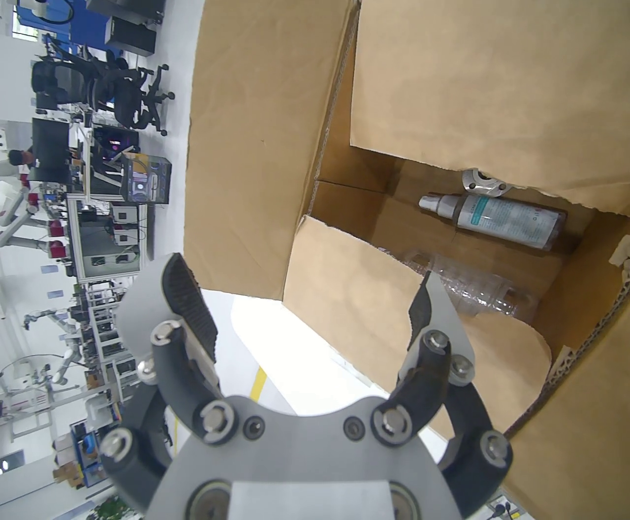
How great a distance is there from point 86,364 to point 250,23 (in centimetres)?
566.2

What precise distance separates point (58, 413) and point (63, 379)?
3.704 feet

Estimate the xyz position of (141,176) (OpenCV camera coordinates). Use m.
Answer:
(-1.678, -0.871, 2.319)

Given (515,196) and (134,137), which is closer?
(515,196)

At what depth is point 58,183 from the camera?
2.198m

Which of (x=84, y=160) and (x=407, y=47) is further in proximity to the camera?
(x=84, y=160)

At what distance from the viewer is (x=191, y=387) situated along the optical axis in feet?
0.227

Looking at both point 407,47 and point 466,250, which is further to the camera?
point 466,250

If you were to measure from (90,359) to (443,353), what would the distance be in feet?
18.329

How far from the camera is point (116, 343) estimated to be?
3894 millimetres

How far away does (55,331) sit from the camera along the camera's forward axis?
398.1 centimetres

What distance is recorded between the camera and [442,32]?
0.151 meters

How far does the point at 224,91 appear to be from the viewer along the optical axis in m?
0.205

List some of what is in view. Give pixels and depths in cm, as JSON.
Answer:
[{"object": "labelled spray bottle", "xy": [497, 220], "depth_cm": 23.0}]

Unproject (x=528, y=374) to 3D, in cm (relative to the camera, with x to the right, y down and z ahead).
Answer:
(13.7, 6.9, 13.4)

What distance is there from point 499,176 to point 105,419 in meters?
5.905

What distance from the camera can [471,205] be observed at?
0.806ft

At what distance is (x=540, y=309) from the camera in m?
0.223
